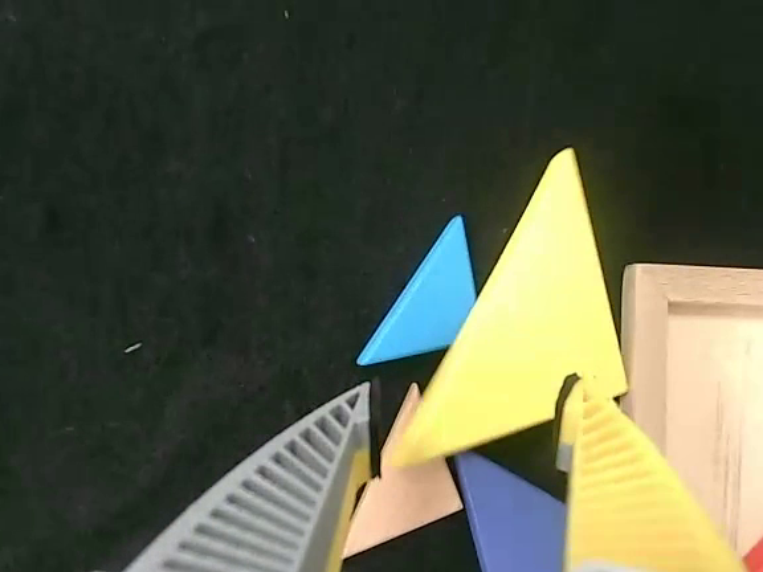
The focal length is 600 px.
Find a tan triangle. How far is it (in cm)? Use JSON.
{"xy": [404, 493], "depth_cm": 15.8}
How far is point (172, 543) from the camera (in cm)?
8.4
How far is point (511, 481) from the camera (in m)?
0.162
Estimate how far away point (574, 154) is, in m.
0.169
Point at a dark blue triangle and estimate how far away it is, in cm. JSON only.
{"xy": [518, 535], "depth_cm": 16.1}
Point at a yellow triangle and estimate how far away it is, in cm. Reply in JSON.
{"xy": [530, 343], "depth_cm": 15.7}
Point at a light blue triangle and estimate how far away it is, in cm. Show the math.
Pixel: (429, 298)
Opposite edges: (405, 287), (461, 325)
Size in pixels = √((461 - 405)² + (325 - 287)²) = 68 px
True size ≈ 1.8 cm
Distance from the camera = focal length · true size / size in pixels = 600 · 1.8 / 68 = 15.9 cm
